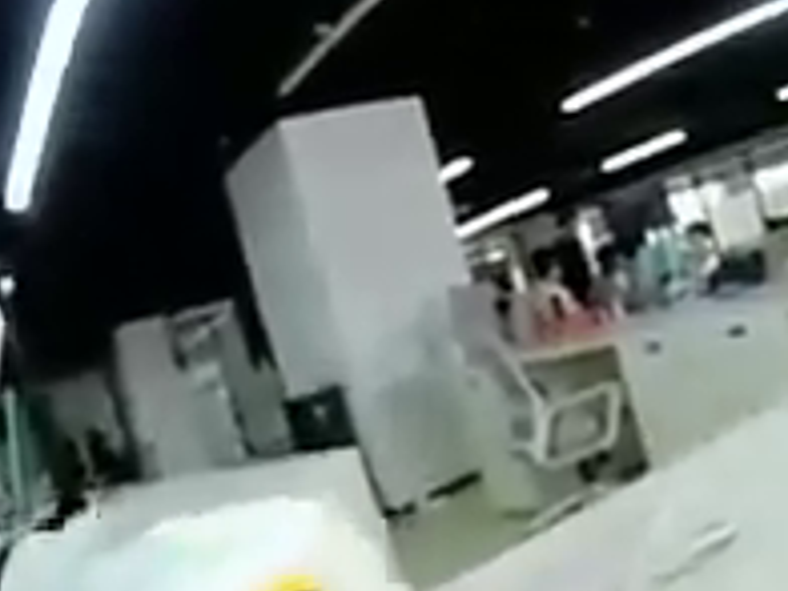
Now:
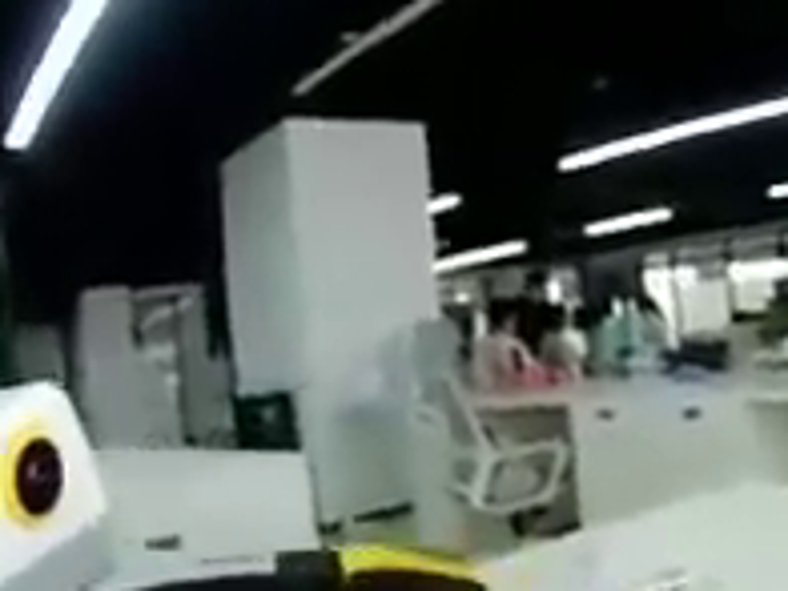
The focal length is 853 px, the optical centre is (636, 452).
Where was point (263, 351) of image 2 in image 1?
[302, 351]
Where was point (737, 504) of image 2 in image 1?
[779, 434]
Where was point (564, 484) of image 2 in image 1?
[624, 424]
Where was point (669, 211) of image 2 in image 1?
[682, 132]
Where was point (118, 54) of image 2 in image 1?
[97, 94]
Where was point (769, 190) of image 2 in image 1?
[778, 94]
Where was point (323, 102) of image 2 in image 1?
[311, 96]
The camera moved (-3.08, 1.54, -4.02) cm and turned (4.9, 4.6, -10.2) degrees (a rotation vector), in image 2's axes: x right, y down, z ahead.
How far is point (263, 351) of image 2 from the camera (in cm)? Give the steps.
Same point in image 1: (302, 351)
Lens distortion: too large to triangulate
Depth by eye ~ 460.9 cm
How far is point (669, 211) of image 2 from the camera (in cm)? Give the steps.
Same point in image 1: (682, 132)
Lens distortion: too large to triangulate
Depth by eye ~ 555.4 cm
